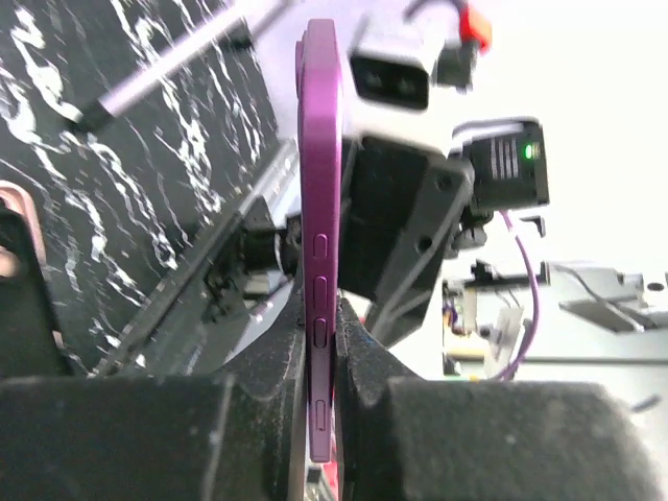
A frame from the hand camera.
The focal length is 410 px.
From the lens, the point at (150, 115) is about 16 in away.
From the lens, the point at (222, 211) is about 21 in away.
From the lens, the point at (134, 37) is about 15 in away.
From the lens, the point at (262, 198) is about 25 in away.
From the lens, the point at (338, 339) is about 4 in away.
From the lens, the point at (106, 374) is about 14 in away.
